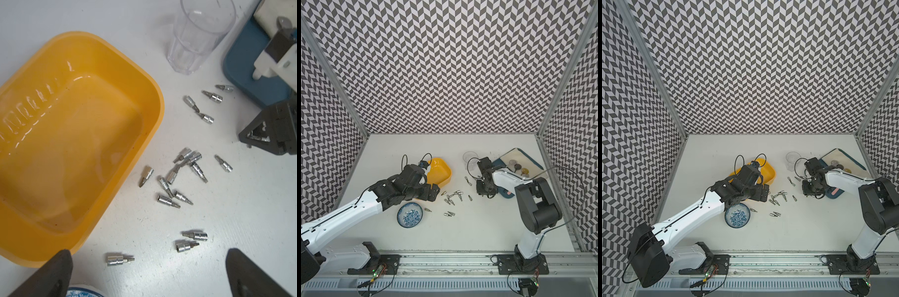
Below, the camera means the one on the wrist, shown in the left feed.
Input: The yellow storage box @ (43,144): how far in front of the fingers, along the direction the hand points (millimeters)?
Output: 161 mm.
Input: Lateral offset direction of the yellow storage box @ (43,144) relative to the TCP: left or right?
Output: My answer: left.
